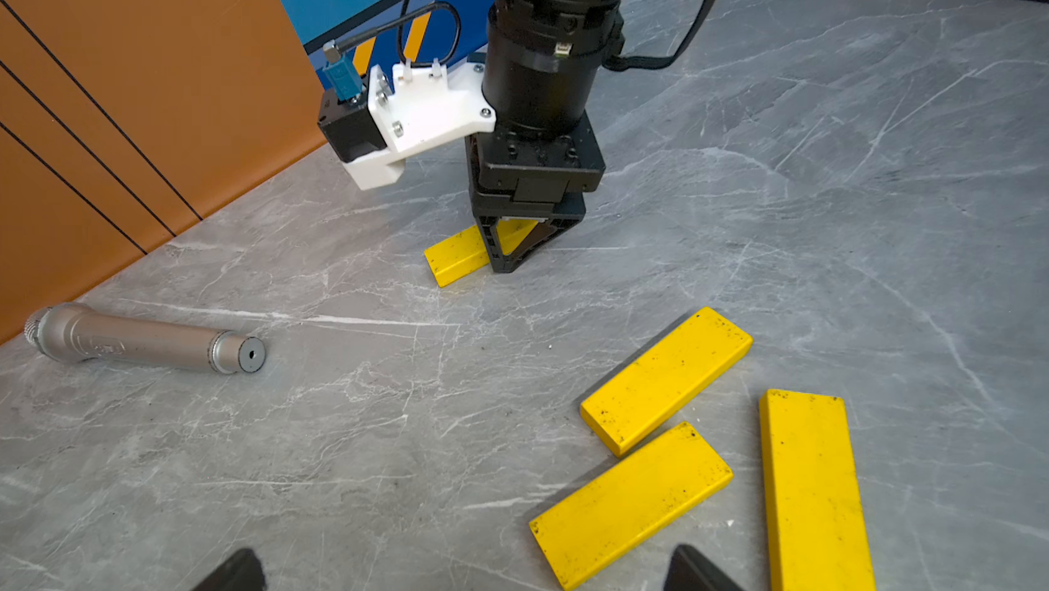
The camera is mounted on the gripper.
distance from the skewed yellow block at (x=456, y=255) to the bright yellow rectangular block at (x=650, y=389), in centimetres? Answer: roughly 15.9 centimetres
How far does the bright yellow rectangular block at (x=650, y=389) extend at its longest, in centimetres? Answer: roughly 9.3 centimetres
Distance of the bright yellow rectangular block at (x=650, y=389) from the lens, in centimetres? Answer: roughly 21.7 centimetres
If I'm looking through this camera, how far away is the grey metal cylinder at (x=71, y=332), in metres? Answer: roughly 0.346 metres
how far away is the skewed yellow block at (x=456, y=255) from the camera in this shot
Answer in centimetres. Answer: roughly 30.7 centimetres
